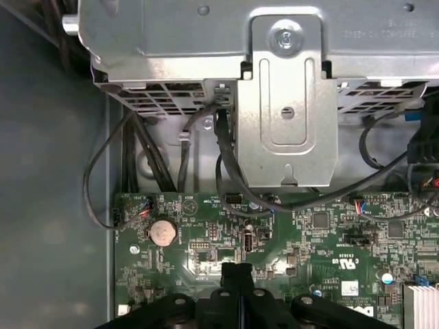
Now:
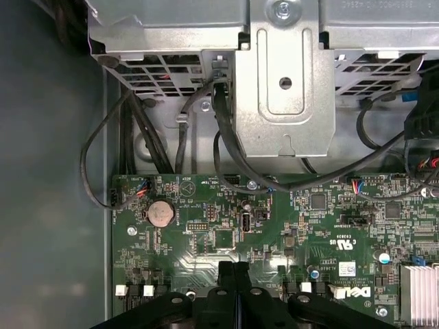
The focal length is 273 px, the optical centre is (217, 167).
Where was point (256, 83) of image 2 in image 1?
[259, 113]
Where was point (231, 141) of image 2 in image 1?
[233, 167]
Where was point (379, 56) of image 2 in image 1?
[382, 84]
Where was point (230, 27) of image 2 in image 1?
[233, 56]
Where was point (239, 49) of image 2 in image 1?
[242, 78]
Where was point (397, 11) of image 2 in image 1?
[400, 40]
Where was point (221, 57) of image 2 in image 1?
[223, 85]
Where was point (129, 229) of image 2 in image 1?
[131, 247]
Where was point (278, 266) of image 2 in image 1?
[281, 285]
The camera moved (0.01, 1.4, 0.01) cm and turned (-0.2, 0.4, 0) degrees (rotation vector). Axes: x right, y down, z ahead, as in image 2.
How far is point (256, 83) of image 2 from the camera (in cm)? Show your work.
Match in image 1: (259, 113)
Lens distortion: small
Without the rotation = (259, 113) rotated by (0.2, -0.4, 0) degrees = (257, 112)
Shift in y = 112 − 83 = 29 px
Pixels from centre = 112 − 167 = -55 px
Depth = (focal length × move down − pixels from centre × move ahead) ÷ shift = (273 × 1.4 − (-55) × 0.01) ÷ 29 = (382.2 − (-0.55)) ÷ 29 = 382.75 ÷ 29 = 13.2 cm
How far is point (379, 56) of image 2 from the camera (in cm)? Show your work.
Match in image 1: (382, 84)
Lens distortion: small
Without the rotation = (382, 84) rotated by (0.2, -0.4, 0) degrees = (380, 83)
Shift in y = 83 − 56 = 27 px
Pixels from centre = 83 − 167 = -84 px
Depth = (focal length × move down − pixels from centre × move ahead) ÷ shift = (273 × 1.4 − (-84) × 0.01) ÷ 27 = (382.2 − (-0.84)) ÷ 27 = 383.04 ÷ 27 = 14.2 cm
